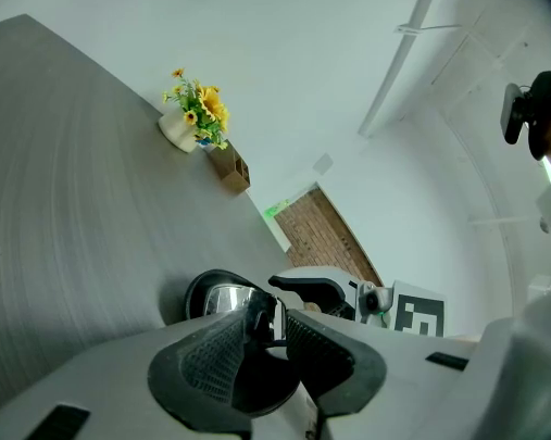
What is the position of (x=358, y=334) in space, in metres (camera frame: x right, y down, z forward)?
(0.041, 0.054, 0.065)

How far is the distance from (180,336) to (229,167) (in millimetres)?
648

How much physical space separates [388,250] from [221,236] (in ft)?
6.487

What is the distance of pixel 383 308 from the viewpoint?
137 mm

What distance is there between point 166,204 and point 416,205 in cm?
232.4

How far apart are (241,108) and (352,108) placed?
0.967 metres

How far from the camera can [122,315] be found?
0.249 feet

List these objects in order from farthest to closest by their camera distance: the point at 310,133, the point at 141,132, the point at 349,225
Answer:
the point at 349,225, the point at 310,133, the point at 141,132

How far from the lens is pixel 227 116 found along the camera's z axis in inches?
16.94

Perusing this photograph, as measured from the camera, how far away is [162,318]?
0.341 feet

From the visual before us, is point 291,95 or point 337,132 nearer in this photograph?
point 291,95

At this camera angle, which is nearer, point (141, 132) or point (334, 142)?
point (141, 132)

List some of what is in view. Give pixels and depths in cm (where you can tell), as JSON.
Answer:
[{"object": "small brown box", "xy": [233, 168], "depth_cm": 63.4}, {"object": "glasses", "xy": [261, 309]}]

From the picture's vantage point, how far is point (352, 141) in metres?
1.764

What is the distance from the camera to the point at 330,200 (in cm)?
181.4

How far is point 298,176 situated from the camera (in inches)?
72.43

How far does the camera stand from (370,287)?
165mm

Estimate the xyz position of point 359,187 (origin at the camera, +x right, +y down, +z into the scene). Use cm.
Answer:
(94.8, -37.7, 176.7)
